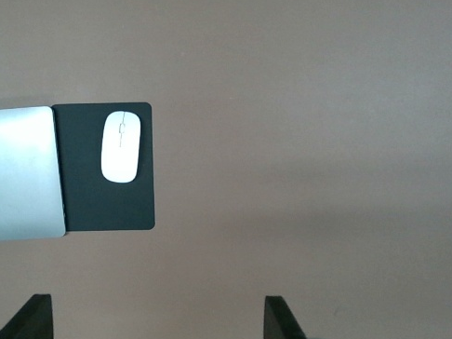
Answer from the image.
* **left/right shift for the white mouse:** 3.4 in to the left
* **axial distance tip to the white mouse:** 16.4 in
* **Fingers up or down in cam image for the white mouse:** Up
